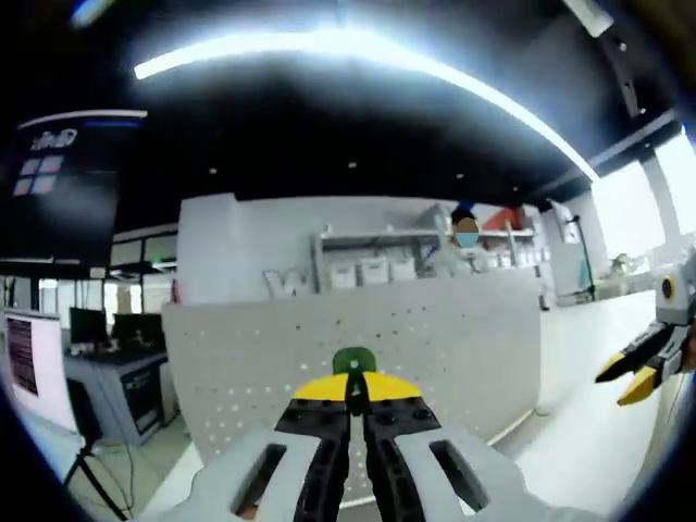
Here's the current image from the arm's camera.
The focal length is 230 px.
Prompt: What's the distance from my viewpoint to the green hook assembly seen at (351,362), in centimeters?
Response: That's 12.2 centimeters.

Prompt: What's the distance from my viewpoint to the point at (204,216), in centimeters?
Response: That's 239.5 centimeters.

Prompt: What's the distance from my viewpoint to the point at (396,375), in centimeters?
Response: That's 29.5 centimeters.

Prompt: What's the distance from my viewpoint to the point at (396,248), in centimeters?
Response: That's 308.7 centimeters.

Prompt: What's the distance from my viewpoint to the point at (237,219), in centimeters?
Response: That's 264.3 centimeters.

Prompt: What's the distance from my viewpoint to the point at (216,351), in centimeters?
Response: That's 24.3 centimeters.

